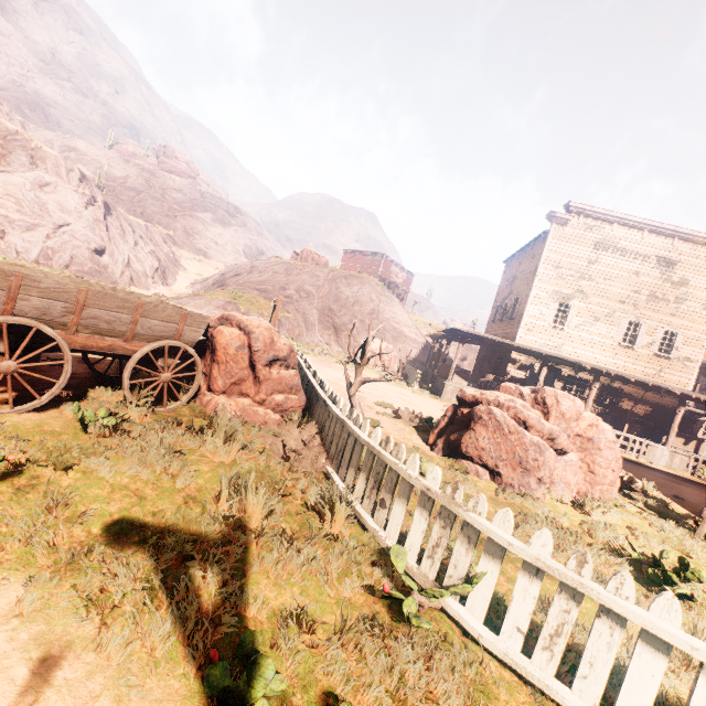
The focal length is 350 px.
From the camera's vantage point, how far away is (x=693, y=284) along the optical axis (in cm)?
2014

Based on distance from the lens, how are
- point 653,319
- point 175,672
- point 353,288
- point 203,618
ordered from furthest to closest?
1. point 353,288
2. point 653,319
3. point 203,618
4. point 175,672

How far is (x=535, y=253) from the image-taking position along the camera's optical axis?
22312 mm

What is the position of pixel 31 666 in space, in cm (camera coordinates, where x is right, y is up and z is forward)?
(-157, -153, 172)

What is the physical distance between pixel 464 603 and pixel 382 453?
1471 mm

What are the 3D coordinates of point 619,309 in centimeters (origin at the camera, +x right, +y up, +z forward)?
(1554, 254, 2059)

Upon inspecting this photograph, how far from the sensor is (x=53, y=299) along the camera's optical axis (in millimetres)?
4215

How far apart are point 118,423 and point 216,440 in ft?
4.42

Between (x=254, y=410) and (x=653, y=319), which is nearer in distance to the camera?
(x=254, y=410)

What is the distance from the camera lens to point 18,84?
66125 mm

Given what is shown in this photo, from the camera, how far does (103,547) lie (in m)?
2.50

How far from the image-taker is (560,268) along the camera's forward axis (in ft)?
68.5

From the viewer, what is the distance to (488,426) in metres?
6.89

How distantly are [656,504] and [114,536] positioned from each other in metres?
11.0

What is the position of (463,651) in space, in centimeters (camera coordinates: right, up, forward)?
(77, -207, 245)

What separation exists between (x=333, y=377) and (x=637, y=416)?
1855 centimetres

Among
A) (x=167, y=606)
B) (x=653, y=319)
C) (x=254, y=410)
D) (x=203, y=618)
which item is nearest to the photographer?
(x=203, y=618)

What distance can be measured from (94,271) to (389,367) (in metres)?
24.4

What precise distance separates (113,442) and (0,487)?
3.89ft

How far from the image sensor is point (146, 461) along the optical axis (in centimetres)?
374

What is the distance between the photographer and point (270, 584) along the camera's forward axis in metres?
2.69

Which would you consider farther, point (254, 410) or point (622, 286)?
point (622, 286)

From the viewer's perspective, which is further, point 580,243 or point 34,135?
point 34,135
